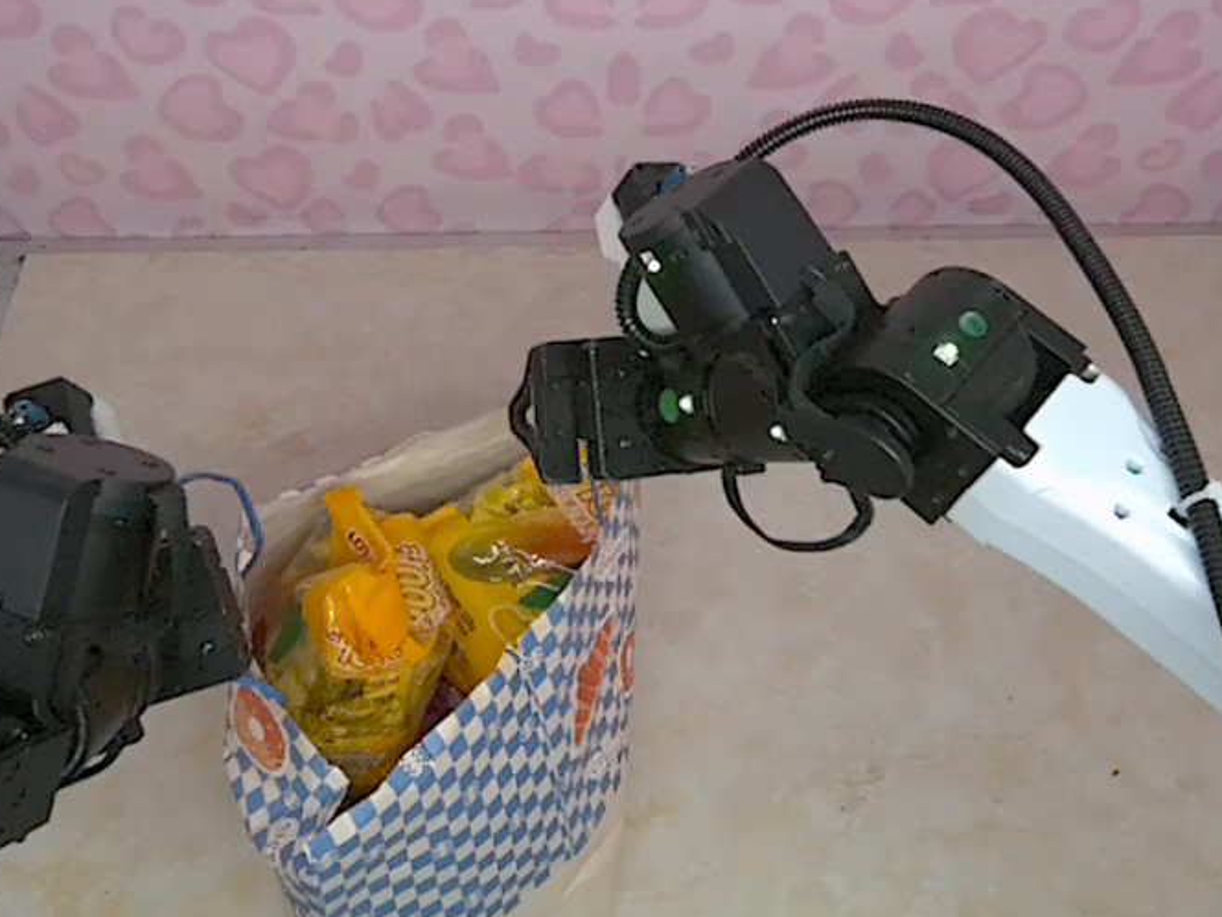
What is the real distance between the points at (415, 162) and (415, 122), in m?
0.04
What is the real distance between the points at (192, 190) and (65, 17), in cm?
19.3
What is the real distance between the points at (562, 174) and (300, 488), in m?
0.55
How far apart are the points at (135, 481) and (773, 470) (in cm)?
67.6
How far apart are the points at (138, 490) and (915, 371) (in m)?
0.28
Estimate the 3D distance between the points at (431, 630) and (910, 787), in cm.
38.2
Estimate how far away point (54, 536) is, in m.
0.46
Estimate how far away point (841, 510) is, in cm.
105.3
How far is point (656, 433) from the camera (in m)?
0.63
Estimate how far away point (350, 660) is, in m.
0.68
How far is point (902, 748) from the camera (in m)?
0.93
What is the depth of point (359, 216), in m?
1.24
